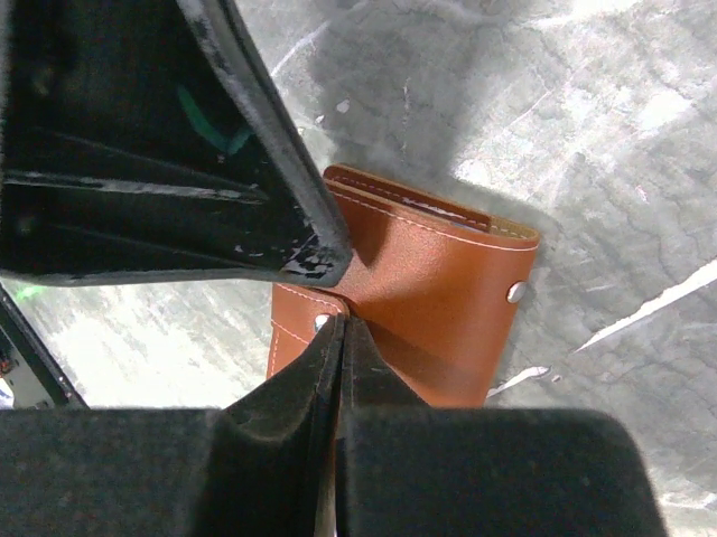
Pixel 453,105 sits 13.3 cm from the camera.
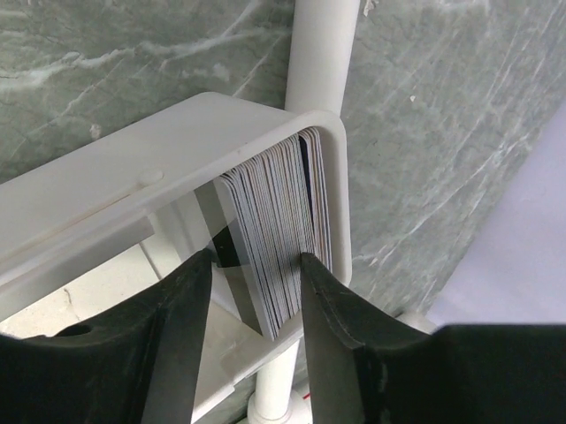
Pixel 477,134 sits 33.1 cm from the camera.
